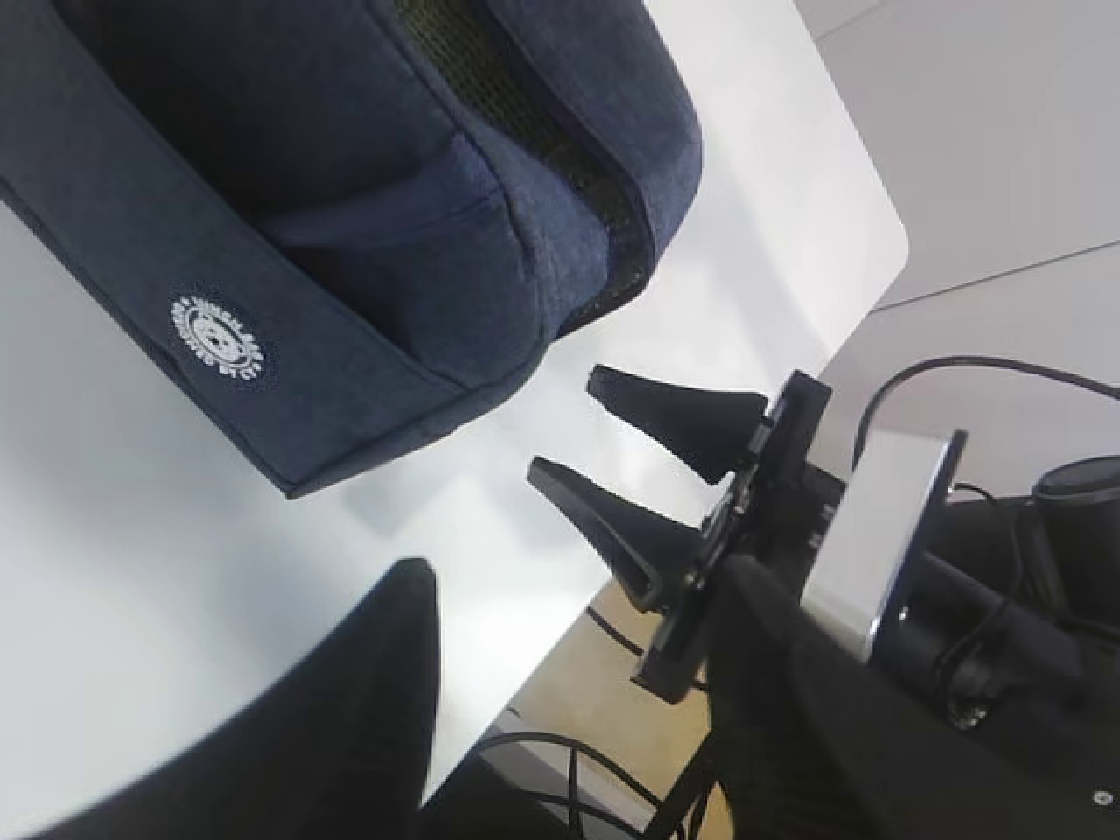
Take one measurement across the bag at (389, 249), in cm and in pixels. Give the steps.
Real span: about 22.6 cm
Edge pixels: (48, 249), (664, 249)
Span in pixels = 664 - 48 = 616 px
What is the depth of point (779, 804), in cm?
8.9
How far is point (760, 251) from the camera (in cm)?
64.7
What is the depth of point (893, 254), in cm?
78.9
